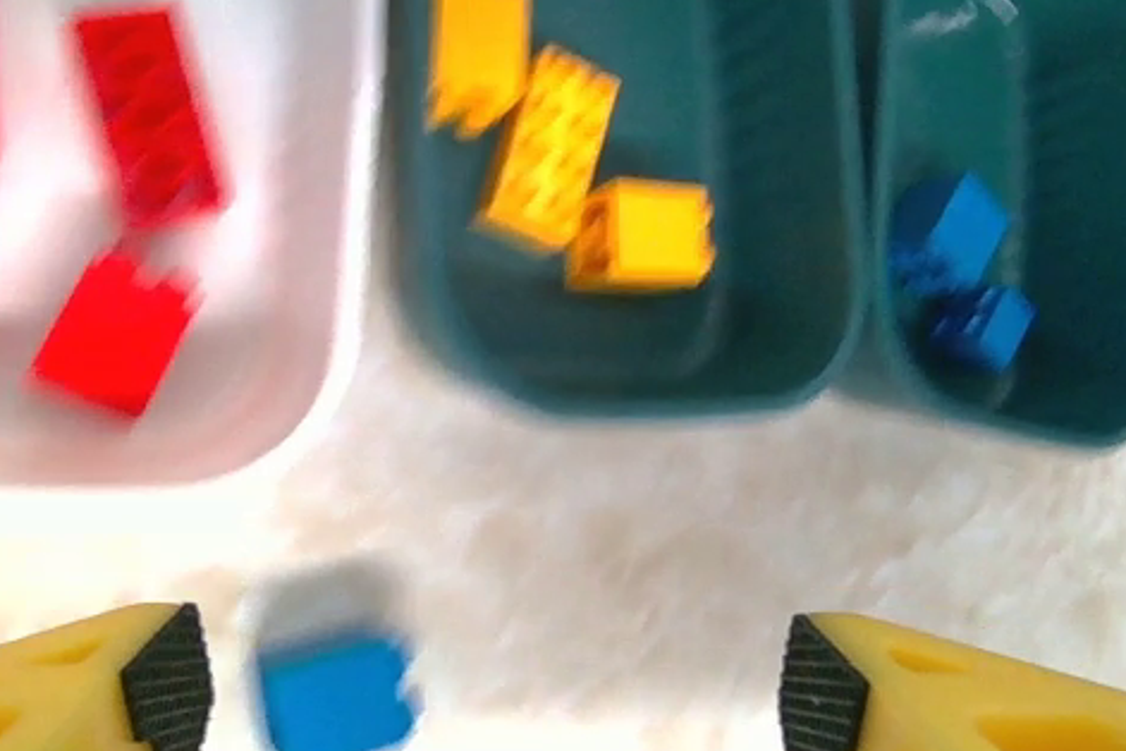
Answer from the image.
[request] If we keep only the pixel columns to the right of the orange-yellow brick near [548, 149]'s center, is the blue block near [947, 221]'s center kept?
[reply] yes
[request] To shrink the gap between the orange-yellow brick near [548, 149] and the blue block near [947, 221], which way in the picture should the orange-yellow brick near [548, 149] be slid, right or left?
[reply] right
